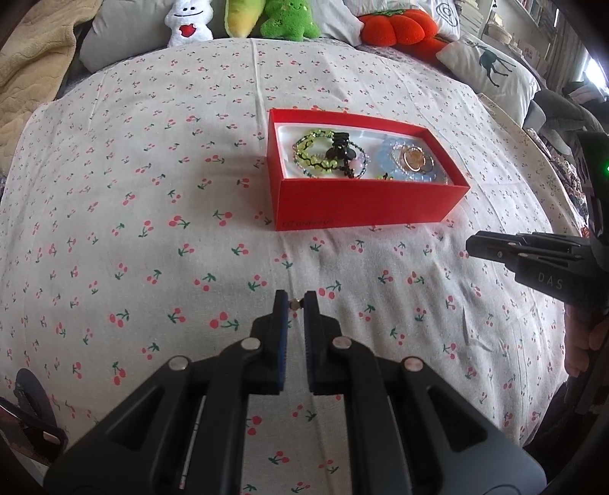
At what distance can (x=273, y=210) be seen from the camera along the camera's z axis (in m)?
0.191

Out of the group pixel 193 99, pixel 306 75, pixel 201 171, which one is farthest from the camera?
pixel 306 75

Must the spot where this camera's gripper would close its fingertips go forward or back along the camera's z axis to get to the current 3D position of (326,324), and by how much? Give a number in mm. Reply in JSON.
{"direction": "back", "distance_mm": 37}

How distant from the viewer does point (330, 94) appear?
302mm

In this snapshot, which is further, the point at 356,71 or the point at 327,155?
the point at 356,71

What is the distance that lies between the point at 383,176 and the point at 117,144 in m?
0.302

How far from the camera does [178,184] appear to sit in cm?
18.7

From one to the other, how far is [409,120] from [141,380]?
17.97 inches

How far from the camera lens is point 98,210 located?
16.3cm

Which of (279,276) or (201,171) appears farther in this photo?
(201,171)

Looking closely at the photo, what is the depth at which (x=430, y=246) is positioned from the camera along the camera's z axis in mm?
194

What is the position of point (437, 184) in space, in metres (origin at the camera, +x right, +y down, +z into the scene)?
(0.115, -0.045, 0.159)

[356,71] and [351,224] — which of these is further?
[356,71]

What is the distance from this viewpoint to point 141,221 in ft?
0.539

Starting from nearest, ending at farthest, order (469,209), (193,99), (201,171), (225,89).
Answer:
1. (201,171)
2. (469,209)
3. (193,99)
4. (225,89)

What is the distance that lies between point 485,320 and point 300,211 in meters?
0.197

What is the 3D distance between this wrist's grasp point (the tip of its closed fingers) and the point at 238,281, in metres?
0.045

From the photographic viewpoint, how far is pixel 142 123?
0.748 ft

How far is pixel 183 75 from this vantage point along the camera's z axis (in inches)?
10.84

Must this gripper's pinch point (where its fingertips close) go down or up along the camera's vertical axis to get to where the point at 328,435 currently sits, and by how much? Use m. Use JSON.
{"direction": "down", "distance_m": 0.085}

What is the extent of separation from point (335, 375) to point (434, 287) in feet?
0.501

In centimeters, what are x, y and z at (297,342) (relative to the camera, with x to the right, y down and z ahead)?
(0.2, 6.6, 14.1)

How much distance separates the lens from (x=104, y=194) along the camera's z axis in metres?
0.174

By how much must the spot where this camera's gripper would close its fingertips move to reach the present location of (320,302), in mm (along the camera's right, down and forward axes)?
(18, 8, 28)

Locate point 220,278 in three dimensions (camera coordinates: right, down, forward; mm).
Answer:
(-50, 26, 153)

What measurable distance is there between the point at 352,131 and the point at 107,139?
12.06 inches

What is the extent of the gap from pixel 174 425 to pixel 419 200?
20.9 centimetres
